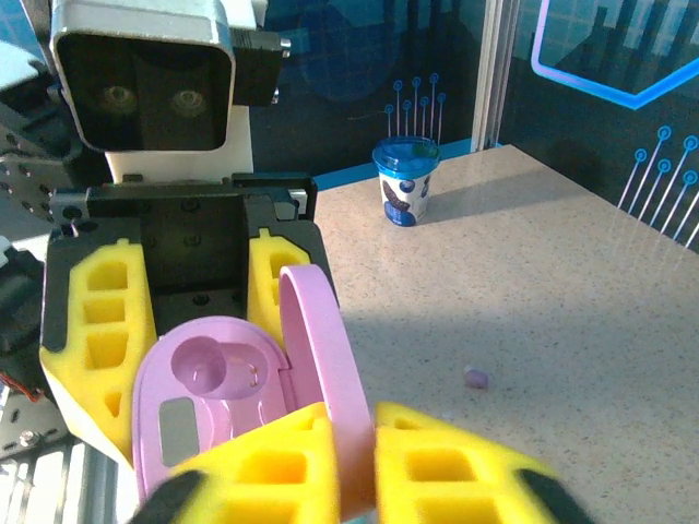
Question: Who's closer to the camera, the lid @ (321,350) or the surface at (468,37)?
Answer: lid @ (321,350)

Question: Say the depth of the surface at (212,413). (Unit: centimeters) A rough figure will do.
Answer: 11

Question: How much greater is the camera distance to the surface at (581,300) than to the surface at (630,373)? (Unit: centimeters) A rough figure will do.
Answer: 8

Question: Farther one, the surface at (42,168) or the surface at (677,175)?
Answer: surface at (677,175)

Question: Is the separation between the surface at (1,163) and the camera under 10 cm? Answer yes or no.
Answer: No.

